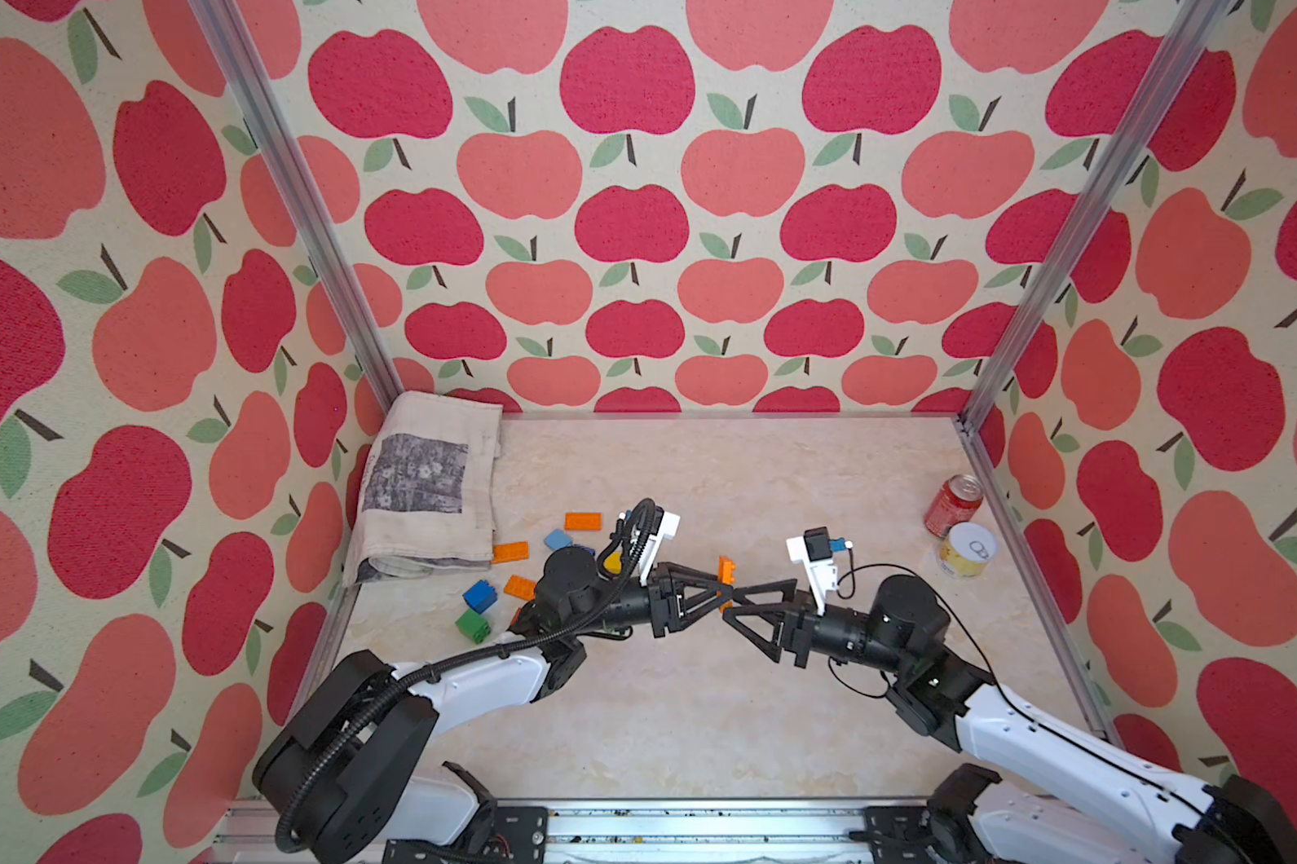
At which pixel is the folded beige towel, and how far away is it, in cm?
(424, 504), 101.9 cm
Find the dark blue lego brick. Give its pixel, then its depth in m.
(479, 596), 0.952 m
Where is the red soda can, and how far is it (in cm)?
(955, 502), 96.8 cm
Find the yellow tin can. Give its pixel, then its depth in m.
(967, 548), 0.961 m
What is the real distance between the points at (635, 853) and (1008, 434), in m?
0.985
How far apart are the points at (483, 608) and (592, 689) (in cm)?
22.1
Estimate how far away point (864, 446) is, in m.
1.187
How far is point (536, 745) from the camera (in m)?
0.830
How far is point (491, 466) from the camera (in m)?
1.143
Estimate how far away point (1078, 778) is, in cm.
48.7
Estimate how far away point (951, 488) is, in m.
0.978
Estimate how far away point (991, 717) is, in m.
0.554
